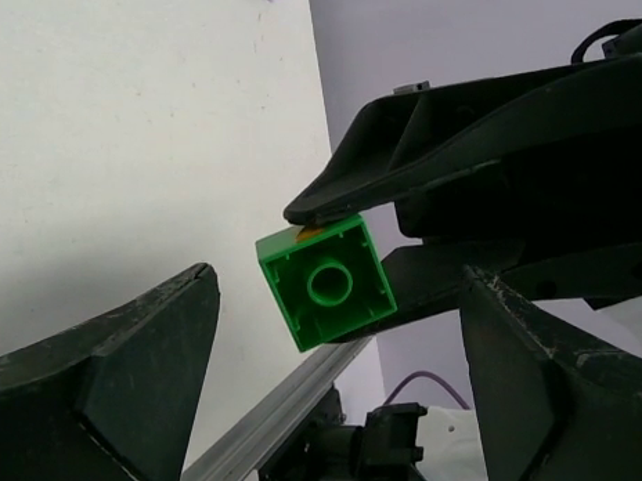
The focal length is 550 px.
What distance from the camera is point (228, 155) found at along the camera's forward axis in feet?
1.770

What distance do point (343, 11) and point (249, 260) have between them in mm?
459

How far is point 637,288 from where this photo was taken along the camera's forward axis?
18.3cm

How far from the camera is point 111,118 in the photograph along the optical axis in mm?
399

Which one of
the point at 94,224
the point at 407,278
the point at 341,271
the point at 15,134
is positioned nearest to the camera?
the point at 341,271

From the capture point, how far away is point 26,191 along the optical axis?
0.332 metres

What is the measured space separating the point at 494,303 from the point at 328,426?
0.560m

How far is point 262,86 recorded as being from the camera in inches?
24.14

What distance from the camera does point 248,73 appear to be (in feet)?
1.919

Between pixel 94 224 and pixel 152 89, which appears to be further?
pixel 152 89

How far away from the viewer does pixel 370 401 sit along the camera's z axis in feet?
2.763

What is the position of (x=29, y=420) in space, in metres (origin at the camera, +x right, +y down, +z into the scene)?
(-0.035, 0.022, 0.069)

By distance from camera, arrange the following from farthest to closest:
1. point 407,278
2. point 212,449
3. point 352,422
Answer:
point 352,422, point 212,449, point 407,278

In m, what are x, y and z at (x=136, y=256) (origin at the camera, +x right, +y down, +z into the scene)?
(-0.136, 0.011, 0.413)

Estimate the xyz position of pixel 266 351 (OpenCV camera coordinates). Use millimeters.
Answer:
(-56, 115, 576)

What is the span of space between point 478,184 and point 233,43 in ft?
1.402

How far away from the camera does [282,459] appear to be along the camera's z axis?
22.29 inches

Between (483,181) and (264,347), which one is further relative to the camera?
(264,347)

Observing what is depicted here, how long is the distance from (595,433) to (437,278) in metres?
0.129

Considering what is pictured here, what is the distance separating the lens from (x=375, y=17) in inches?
31.35

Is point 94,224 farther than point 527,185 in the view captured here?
Yes

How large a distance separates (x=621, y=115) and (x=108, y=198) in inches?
13.12

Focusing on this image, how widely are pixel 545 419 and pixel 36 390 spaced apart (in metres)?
0.069
